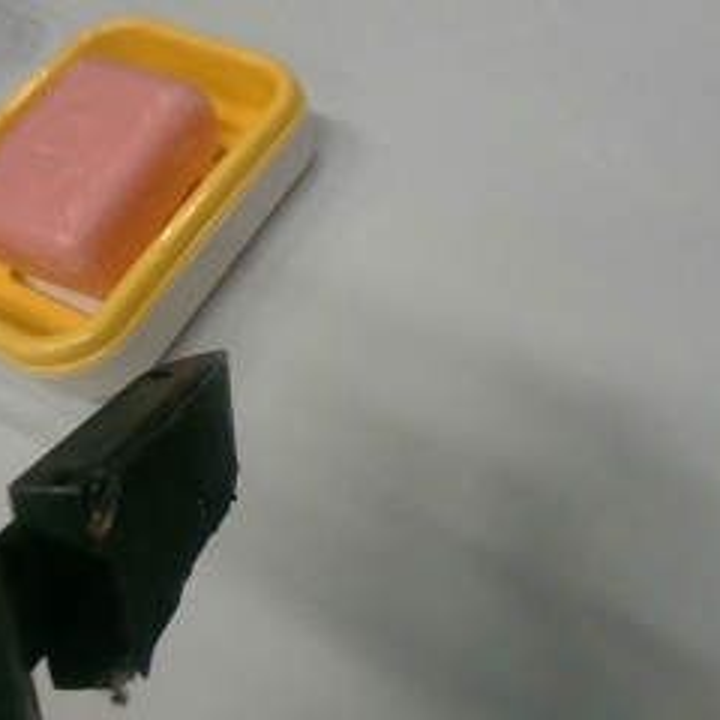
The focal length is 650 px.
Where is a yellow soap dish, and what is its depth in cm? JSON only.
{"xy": [82, 349], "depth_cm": 17.5}
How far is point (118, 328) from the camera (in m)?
0.179
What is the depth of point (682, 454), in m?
0.189
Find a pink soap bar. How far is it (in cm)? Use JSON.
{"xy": [73, 190], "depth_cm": 19.2}
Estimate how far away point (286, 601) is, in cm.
17.5
